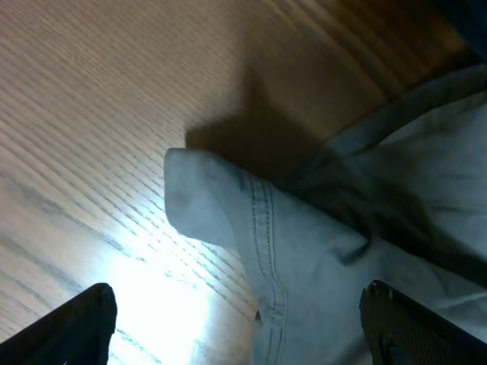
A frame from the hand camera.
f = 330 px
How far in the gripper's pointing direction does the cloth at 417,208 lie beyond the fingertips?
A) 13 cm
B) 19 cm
A
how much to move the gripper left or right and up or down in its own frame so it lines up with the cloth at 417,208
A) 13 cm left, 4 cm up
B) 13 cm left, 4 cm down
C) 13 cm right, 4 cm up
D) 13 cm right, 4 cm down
D
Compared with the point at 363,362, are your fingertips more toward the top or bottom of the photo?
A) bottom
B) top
B
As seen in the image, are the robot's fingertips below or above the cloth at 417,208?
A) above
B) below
B
